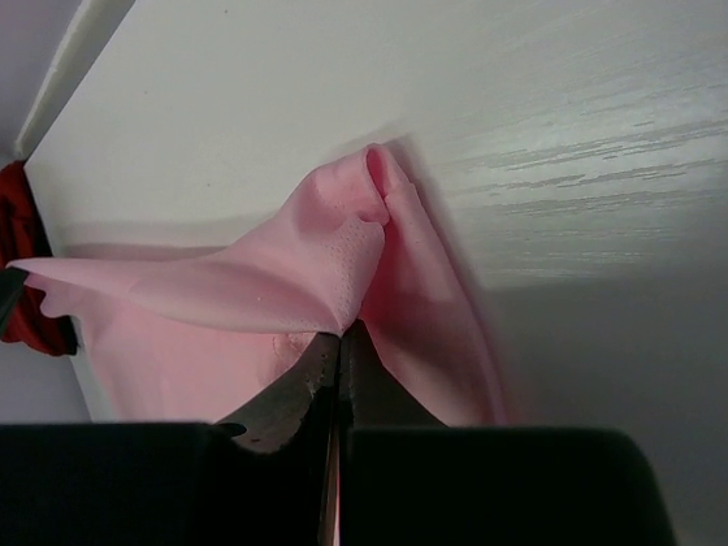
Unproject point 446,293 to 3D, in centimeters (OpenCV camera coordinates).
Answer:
(2.1, 0.5, 13.2)

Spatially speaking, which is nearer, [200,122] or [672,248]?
[672,248]

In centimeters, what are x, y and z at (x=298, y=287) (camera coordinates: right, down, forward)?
(-2.0, 0.5, 16.1)

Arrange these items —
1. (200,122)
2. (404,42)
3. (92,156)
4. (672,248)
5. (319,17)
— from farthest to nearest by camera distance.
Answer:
(92,156) > (200,122) > (319,17) > (404,42) > (672,248)

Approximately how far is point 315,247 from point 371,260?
1.8 cm

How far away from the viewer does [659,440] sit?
0.10 m

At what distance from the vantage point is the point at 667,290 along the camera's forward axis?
0.305 ft

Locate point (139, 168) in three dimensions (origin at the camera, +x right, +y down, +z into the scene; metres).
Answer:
(-0.131, -0.061, 0.298)

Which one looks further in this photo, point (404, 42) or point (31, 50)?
point (31, 50)

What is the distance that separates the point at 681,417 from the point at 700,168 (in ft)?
0.15

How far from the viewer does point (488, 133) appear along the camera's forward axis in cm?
11.2

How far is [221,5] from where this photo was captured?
0.592 ft

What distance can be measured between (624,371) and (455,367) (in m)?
0.04

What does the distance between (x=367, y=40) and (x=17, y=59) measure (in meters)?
0.41

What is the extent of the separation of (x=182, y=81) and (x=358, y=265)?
0.14 m

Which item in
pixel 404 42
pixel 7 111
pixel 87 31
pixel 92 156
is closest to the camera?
pixel 404 42

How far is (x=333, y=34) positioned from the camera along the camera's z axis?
141 mm

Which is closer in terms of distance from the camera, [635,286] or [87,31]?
[635,286]

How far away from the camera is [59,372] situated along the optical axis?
0.82 m

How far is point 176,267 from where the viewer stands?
0.24 metres

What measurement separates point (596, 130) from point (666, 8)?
2.2 centimetres

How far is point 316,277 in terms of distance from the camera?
0.15 metres

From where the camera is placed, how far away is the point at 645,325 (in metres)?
0.10
